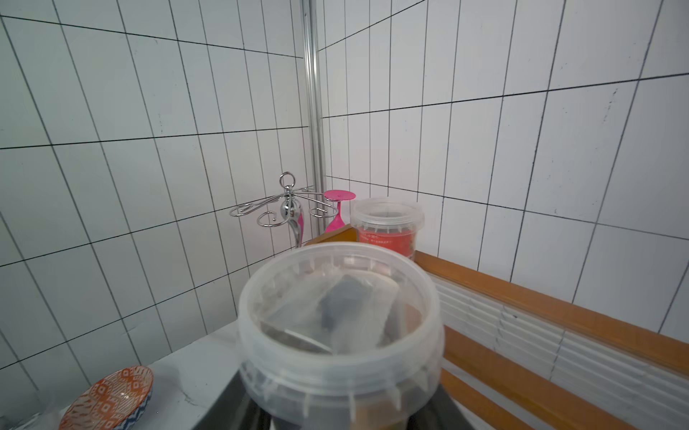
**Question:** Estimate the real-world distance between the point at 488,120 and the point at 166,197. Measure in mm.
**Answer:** 641

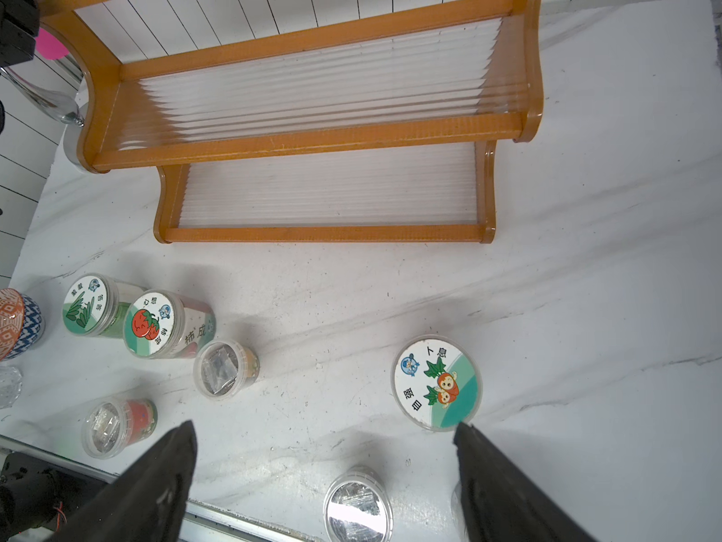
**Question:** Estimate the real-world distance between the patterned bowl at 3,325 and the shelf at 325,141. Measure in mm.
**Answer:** 599

